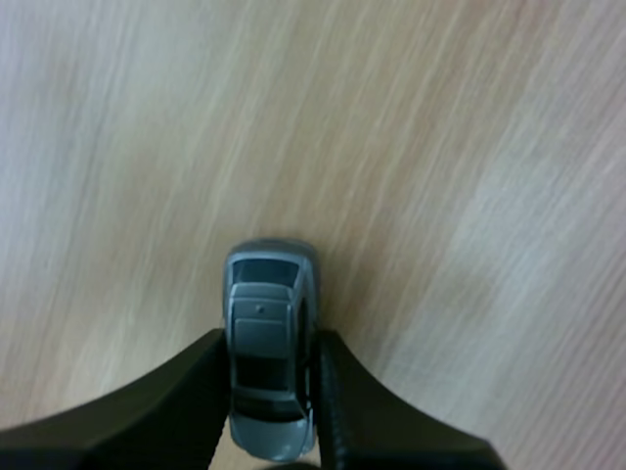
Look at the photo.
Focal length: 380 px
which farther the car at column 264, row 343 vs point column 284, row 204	point column 284, row 204
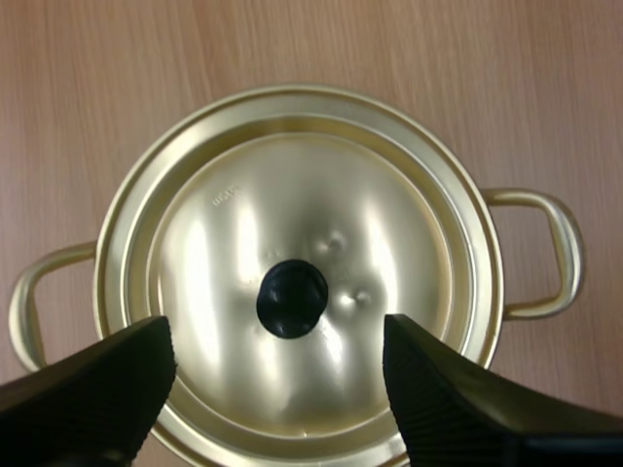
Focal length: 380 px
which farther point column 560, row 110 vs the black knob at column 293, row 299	point column 560, row 110
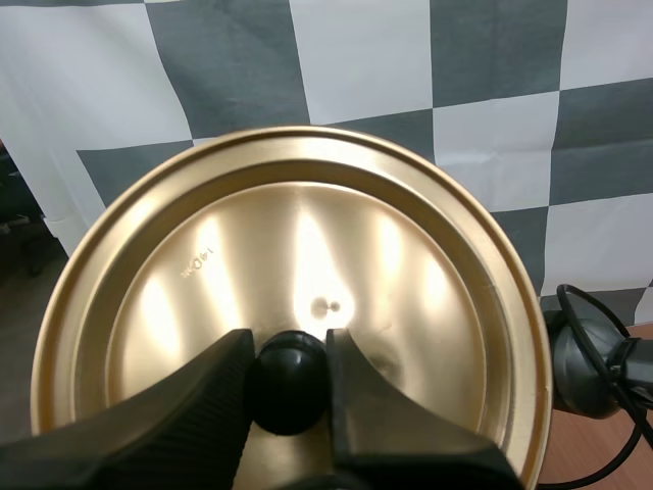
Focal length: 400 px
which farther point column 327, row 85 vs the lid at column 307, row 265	point column 327, row 85
